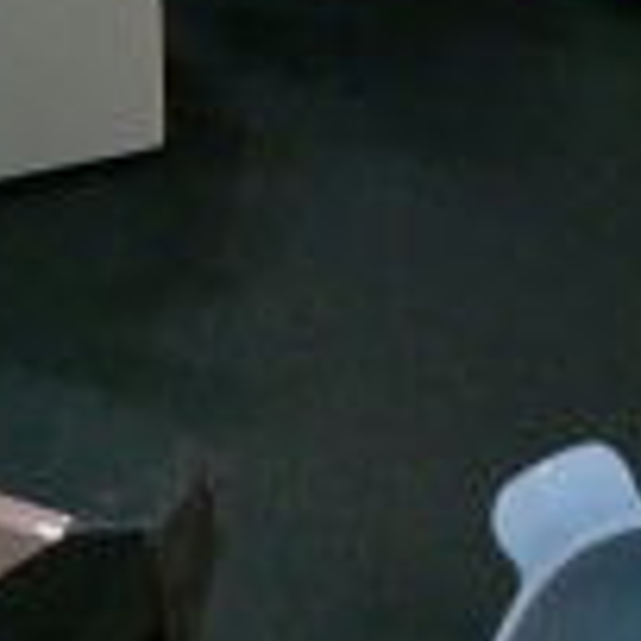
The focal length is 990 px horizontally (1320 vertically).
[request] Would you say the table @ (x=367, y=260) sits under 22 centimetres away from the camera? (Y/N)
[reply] N
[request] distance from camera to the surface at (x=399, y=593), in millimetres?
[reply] 287 millimetres
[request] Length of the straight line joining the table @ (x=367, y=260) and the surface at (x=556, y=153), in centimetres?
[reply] 8.8 centimetres
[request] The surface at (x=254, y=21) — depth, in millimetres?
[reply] 390 millimetres
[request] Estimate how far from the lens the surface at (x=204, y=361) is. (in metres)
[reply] 0.316 metres
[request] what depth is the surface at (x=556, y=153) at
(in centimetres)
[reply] 37.4 centimetres
